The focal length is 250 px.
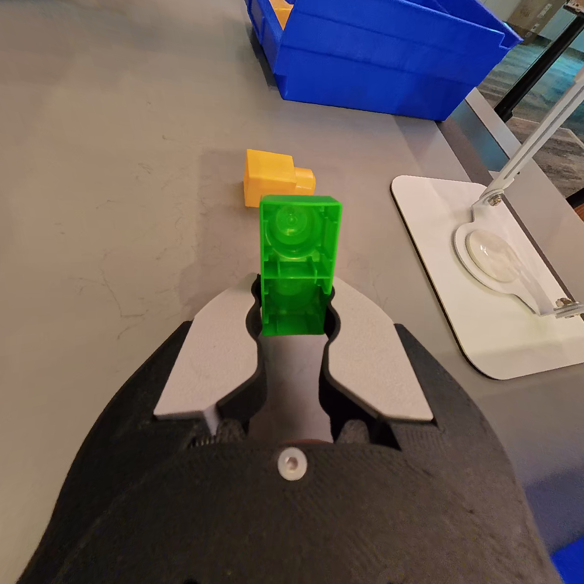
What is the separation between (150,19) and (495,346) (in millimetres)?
516

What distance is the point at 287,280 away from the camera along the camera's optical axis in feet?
0.364

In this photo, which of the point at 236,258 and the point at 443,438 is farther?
the point at 236,258

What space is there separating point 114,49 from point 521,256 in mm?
487

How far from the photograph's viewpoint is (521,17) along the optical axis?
3.945 metres

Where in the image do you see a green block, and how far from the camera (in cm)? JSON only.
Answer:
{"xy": [298, 253], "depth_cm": 10.5}

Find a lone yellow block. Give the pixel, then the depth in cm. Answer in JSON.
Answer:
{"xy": [272, 177], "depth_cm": 18.8}

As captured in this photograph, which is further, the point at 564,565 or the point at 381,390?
the point at 564,565

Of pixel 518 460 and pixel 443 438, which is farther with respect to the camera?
pixel 518 460

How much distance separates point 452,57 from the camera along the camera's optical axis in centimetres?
28.8

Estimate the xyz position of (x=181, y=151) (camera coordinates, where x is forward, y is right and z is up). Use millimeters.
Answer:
(218, -99, 125)

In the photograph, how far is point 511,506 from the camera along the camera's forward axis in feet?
0.157

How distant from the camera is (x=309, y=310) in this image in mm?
122

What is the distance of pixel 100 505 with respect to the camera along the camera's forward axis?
0.047 meters

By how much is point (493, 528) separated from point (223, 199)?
223 millimetres

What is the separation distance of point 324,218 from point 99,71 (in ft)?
0.982

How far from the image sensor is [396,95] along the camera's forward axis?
320 mm

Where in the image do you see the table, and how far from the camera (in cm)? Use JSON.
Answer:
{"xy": [95, 158], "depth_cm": 19.2}

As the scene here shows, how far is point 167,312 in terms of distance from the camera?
0.512ft

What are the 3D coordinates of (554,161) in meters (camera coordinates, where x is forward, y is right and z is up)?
(2.425, 2.603, 1.296)
